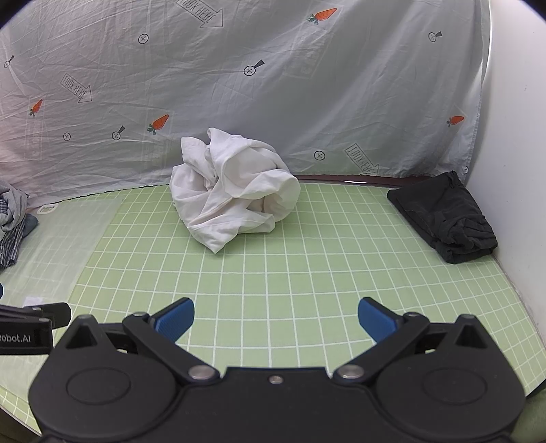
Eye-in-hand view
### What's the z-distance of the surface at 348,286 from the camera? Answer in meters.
Around 0.410 m.

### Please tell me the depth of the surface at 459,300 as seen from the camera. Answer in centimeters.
About 38.5 cm from the camera.

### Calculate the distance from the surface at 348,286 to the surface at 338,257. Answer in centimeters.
Estimated: 7.2 cm.

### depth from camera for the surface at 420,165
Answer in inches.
25.4 in or so.

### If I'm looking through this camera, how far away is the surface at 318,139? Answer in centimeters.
Somewhere near 60.4 cm.

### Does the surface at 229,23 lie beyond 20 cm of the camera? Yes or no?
Yes

